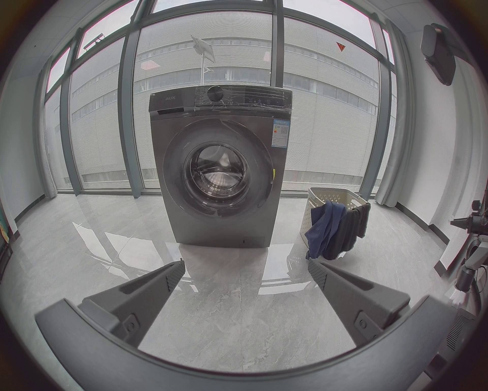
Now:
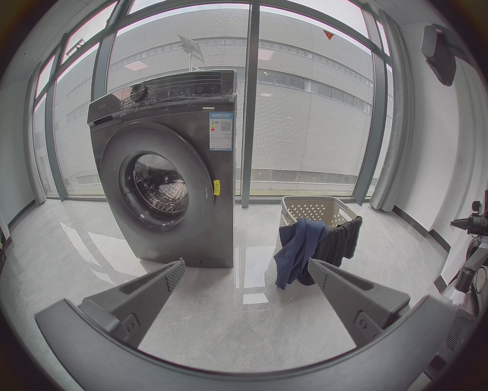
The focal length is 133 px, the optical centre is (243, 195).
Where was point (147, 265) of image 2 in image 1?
[188, 249]
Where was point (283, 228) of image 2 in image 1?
[314, 209]
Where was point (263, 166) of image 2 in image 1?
hidden
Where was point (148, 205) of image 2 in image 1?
[201, 190]
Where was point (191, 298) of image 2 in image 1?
[237, 273]
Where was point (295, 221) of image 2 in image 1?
[323, 203]
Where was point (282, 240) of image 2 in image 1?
[313, 218]
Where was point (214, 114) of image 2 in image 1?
[277, 120]
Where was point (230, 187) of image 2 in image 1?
[281, 175]
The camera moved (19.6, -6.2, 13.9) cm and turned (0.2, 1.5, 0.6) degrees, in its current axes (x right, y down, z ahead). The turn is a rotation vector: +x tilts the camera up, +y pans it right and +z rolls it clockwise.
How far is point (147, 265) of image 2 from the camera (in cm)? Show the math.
In image 1: (188, 249)
Lens distortion: too large to triangulate
Estimated depth ≈ 60.3 cm
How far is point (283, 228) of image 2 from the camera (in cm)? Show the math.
In image 1: (314, 209)
Lens distortion: too large to triangulate
Estimated depth ≈ 51.9 cm
